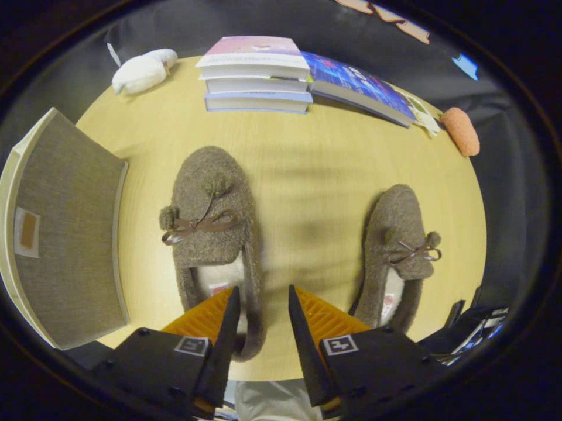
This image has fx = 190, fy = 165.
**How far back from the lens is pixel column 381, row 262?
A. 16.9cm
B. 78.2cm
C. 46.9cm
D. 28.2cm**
A

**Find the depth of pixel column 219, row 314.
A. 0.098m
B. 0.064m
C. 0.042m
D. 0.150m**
A

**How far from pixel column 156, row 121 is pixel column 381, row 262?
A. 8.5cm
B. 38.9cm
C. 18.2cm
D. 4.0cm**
B

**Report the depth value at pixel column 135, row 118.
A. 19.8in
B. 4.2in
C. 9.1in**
C

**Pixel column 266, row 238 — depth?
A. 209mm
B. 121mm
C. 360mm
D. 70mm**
A

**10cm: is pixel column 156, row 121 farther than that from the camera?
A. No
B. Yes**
B

